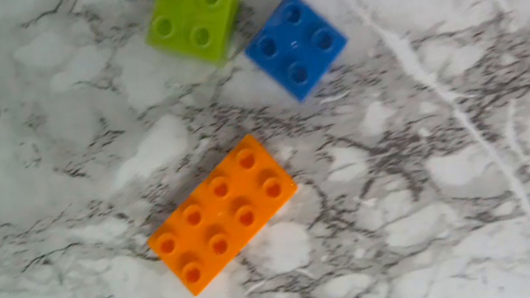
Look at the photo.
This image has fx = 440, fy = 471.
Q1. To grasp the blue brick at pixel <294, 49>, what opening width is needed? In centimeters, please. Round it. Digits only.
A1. 3

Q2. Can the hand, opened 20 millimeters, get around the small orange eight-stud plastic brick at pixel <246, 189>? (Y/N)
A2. N

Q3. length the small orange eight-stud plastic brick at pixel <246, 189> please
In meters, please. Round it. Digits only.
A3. 0.06

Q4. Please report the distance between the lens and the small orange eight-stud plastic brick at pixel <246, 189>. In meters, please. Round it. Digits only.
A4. 0.19

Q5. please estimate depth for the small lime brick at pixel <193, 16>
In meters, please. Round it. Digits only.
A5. 0.18

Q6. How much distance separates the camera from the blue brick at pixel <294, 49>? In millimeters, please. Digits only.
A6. 182

